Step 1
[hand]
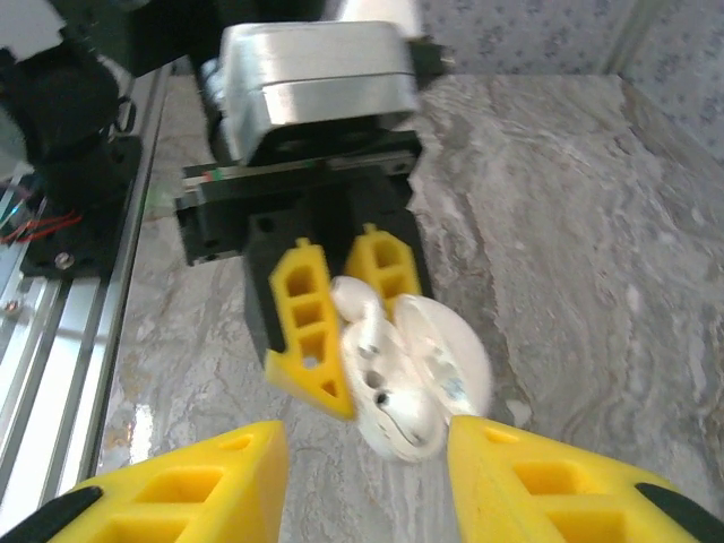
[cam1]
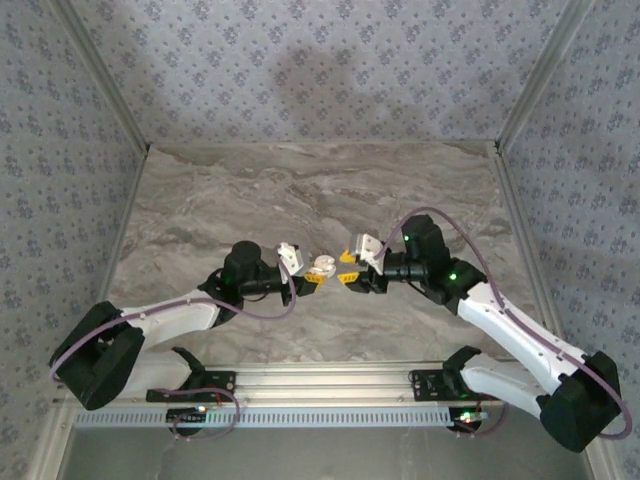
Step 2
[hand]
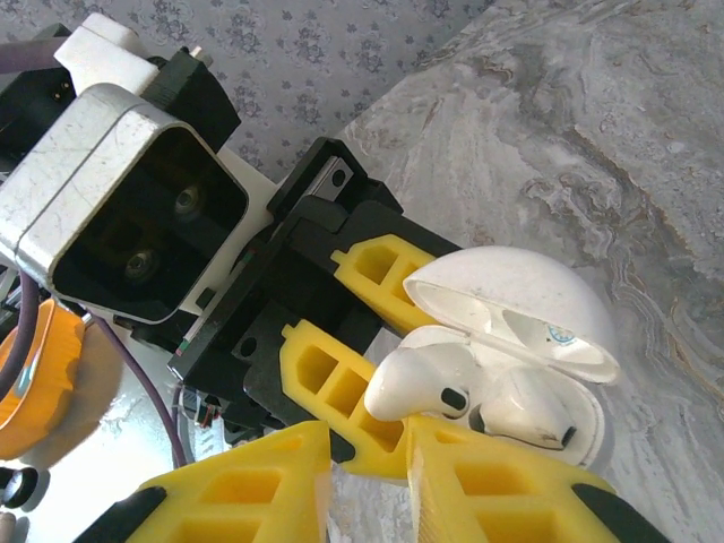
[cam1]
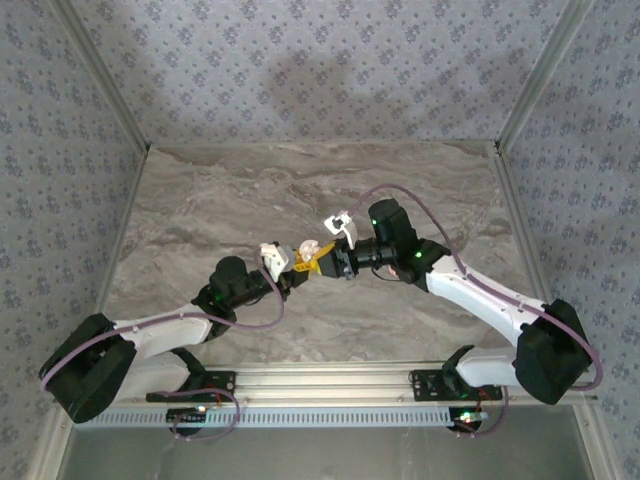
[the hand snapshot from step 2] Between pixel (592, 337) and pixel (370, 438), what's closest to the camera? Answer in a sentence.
I'd say pixel (592, 337).

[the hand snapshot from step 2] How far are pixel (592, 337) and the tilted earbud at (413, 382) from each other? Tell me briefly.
Straight line: 3.5 cm.

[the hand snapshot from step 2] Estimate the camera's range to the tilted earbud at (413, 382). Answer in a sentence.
It's about 9.2 cm away.

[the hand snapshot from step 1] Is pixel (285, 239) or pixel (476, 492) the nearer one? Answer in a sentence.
Pixel (476, 492) is nearer the lens.

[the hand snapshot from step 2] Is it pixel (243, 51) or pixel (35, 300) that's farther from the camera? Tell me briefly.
Probably pixel (243, 51).

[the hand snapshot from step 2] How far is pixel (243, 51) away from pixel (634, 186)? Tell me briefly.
approx 49.1 cm

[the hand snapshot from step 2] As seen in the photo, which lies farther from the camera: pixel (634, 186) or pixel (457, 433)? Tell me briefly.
Pixel (634, 186).

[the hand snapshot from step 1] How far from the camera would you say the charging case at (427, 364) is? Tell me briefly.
Looks like 14.0 cm.

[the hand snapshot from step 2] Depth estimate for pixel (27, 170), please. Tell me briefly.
Around 8.5 cm.

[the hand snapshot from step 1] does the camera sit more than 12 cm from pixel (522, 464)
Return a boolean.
False

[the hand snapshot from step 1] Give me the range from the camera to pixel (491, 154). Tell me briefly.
Looks like 54.5 cm.

